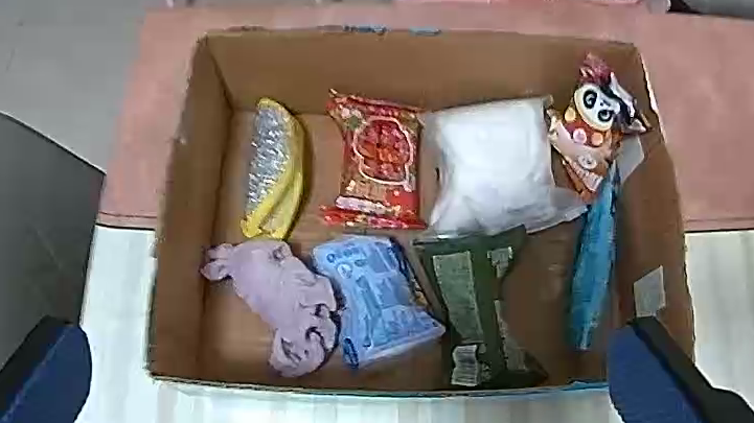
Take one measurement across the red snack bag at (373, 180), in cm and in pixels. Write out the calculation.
Physical size ≈ 10.7 cm
Opposite edges: (372, 228), (377, 99)
Apparent size = √((377 − 372)² + (228 − 99)²) = 129 px
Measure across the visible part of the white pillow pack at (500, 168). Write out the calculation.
Physical size ≈ 10.2 cm
Opposite edges: (494, 102), (506, 231)
Apparent size = √((506 − 494)² + (231 − 102)²) = 130 px
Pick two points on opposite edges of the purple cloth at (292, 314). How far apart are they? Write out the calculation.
Physical size ≈ 10.5 cm
Opposite edges: (241, 242), (326, 361)
Apparent size = √((326 − 241)² + (361 − 242)²) = 146 px
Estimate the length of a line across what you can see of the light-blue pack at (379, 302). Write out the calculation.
Physical size ≈ 9.3 cm
Opposite edges: (359, 235), (397, 357)
Apparent size = √((397 − 359)² + (357 − 235)²) = 128 px
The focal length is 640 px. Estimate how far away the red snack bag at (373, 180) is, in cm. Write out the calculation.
Depth = focal length × physical size / apparent size = 640 × 10.7 / 129 = 53.1 cm
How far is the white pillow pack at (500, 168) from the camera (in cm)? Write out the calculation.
Depth = focal length × physical size / apparent size = 640 × 10.2 / 130 = 50.2 cm
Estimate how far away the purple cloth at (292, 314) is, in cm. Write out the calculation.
Depth = focal length × physical size / apparent size = 640 × 10.5 / 146 = 46.0 cm
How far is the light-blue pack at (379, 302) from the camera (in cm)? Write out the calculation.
Depth = focal length × physical size / apparent size = 640 × 9.3 / 128 = 46.5 cm
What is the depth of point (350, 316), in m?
0.442
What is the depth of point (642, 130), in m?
0.430
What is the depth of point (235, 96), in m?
0.542
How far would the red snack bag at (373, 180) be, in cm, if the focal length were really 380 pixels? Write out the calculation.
Depth = focal length × physical size / apparent size = 380 × 10.7 / 129 = 31.5 cm
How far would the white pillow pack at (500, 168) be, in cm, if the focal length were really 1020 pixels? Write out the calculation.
Depth = focal length × physical size / apparent size = 1020 × 10.2 / 130 = 80.0 cm
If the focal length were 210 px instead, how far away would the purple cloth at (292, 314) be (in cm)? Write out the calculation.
Depth = focal length × physical size / apparent size = 210 × 10.5 / 146 = 15.1 cm
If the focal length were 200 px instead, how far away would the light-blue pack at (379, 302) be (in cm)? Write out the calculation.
Depth = focal length × physical size / apparent size = 200 × 9.3 / 128 = 14.5 cm
